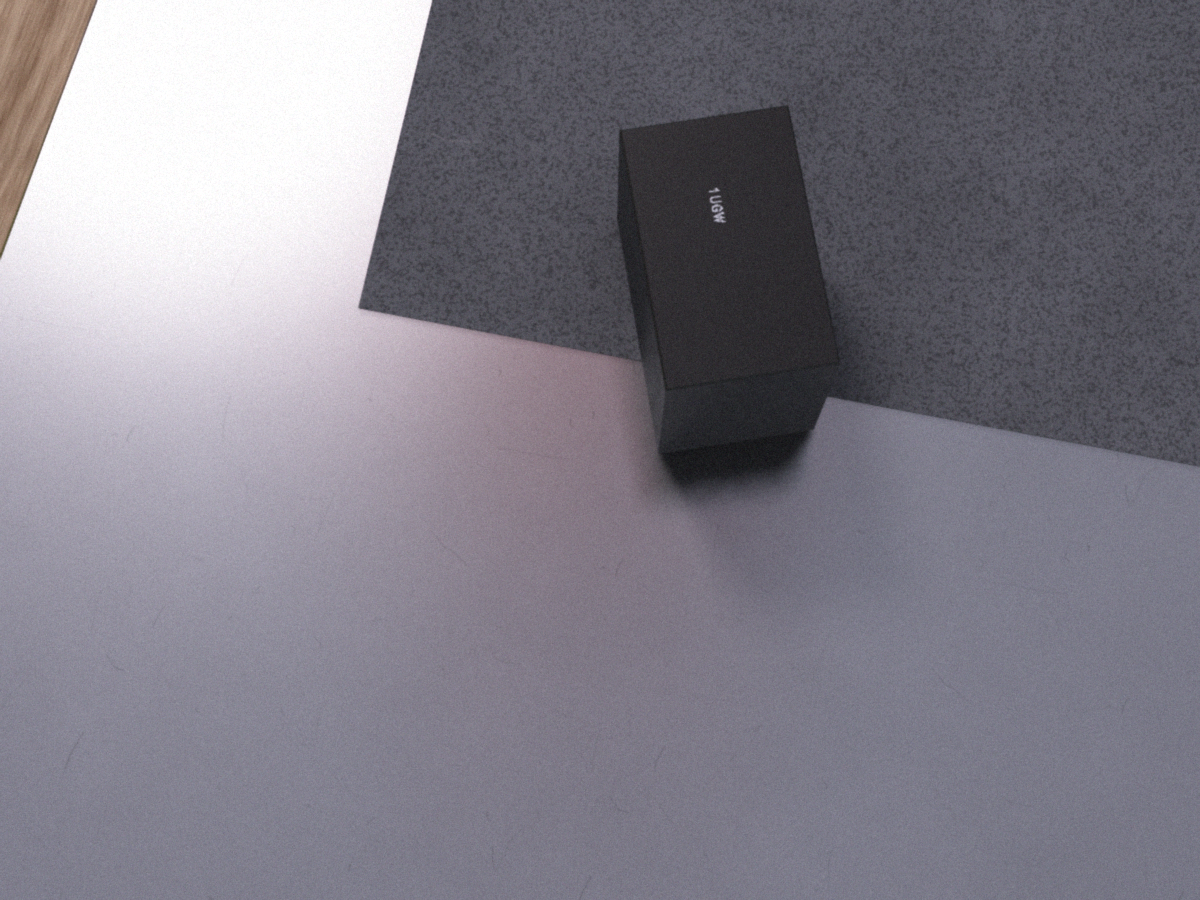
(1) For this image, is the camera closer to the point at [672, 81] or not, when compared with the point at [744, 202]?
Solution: nope
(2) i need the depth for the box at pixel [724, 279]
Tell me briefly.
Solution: Roughly 67.1 cm.
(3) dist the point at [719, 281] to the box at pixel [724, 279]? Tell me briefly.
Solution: Best guess: 0.2 cm.
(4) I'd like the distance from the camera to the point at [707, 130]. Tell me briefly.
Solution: 68.5 cm or so.
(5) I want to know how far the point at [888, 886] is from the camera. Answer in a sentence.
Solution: It's about 70.6 cm away.
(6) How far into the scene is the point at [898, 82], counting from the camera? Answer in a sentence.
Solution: The camera is 78.4 cm from the point at [898, 82].
